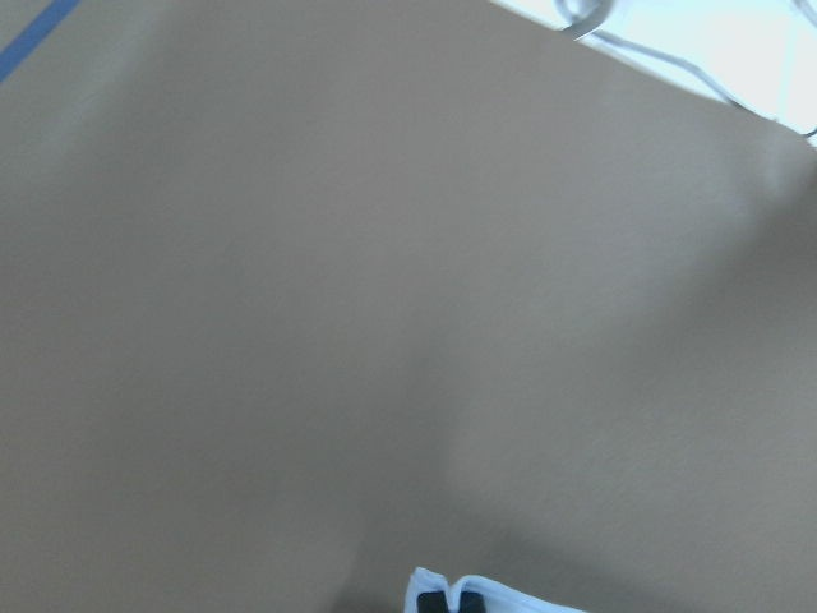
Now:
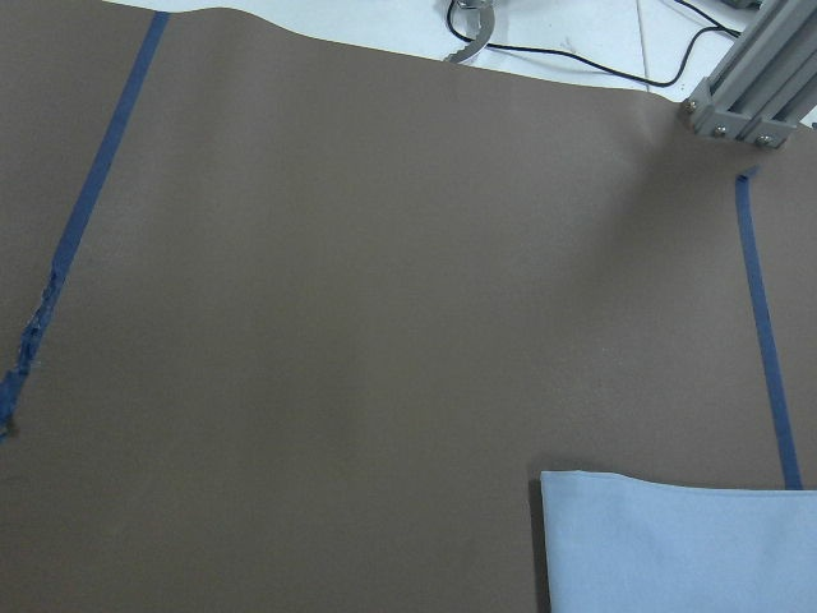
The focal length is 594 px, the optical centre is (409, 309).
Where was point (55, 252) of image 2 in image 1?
[10, 58]
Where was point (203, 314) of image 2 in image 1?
[162, 195]
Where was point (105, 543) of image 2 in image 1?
out of view
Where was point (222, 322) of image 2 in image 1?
[183, 213]
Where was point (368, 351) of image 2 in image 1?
[360, 315]
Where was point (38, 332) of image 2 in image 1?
out of view
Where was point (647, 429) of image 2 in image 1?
[711, 553]
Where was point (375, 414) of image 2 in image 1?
[339, 403]
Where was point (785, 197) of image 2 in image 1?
out of view
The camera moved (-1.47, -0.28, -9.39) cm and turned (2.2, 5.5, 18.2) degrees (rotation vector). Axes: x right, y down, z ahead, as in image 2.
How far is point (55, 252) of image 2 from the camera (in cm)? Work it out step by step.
In image 1: (10, 58)
Lens distortion: small
With the camera's turn undone = (10, 58) rotated by (-2.2, -5.5, -18.2) degrees = (-134, 220)
Shift in x = -134 - 55 = -189 px
Pixels from centre = -134 - 409 = -543 px
Depth = (focal length × move right - pixels from centre × move ahead) / shift = (594 × (-1.47) - (-543) × (-9.39)) / (-189) = (-873.18 - 5098.77) / (-189) = -5971.95 / (-189) = 31.6 cm
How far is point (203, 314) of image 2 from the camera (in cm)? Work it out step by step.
In image 1: (162, 195)
Lens distortion: small
With the camera's turn undone = (162, 195) rotated by (-2.2, -5.5, -18.2) degrees = (73, 309)
Shift in x = 73 - 203 = -130 px
Pixels from centre = 73 - 409 = -336 px
Depth = (focal length × move right - pixels from centre × move ahead) / shift = (594 × (-1.47) - (-336) × (-9.39)) / (-130) = (-873.18 - 3155.04) / (-130) = -4028.22 / (-130) = 31.0 cm
